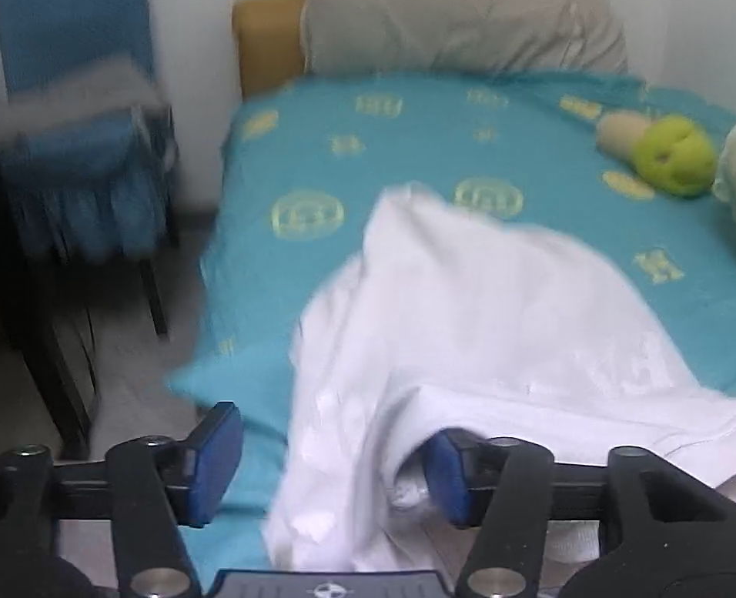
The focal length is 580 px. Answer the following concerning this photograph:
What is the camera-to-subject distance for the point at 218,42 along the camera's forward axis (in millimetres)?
1167

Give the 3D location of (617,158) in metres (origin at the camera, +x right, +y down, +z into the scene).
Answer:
(0.347, -0.190, 0.729)

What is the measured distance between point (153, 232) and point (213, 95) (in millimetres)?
440

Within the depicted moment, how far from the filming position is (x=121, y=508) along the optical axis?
76 mm

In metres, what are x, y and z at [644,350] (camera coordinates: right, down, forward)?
(0.171, 0.033, 0.329)

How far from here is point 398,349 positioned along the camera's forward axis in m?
0.294

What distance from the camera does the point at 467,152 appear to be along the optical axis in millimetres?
730

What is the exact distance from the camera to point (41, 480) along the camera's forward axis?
8.0 cm

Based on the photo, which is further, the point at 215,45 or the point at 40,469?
the point at 215,45

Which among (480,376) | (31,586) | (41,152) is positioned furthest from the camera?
(41,152)

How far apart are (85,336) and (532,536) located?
115.3cm

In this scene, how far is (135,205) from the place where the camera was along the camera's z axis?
91.6 cm

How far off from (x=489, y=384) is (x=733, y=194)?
0.408m

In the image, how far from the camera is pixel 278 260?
1.715 ft

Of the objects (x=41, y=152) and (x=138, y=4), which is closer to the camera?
(x=41, y=152)

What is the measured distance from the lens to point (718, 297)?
0.451m

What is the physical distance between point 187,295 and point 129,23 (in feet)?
2.015

